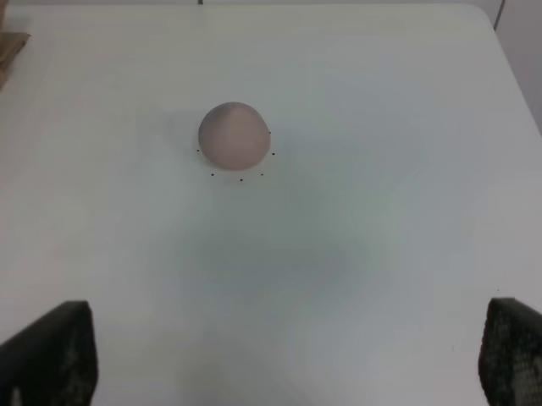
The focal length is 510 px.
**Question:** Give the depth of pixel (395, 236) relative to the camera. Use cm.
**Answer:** 44.8 cm

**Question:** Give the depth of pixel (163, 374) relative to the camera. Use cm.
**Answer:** 37.4 cm

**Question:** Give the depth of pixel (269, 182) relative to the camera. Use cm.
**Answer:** 49.2 cm

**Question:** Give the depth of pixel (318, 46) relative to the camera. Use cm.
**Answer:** 63.2 cm

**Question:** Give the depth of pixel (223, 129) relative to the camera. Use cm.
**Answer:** 46.6 cm

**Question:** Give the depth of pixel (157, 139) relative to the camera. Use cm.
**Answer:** 53.1 cm

